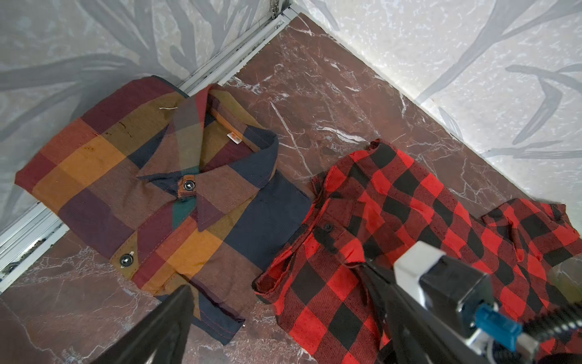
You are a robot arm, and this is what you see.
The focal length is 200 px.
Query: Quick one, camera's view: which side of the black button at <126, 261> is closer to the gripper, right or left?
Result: right
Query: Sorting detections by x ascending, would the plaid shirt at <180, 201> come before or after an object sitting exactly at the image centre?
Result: before
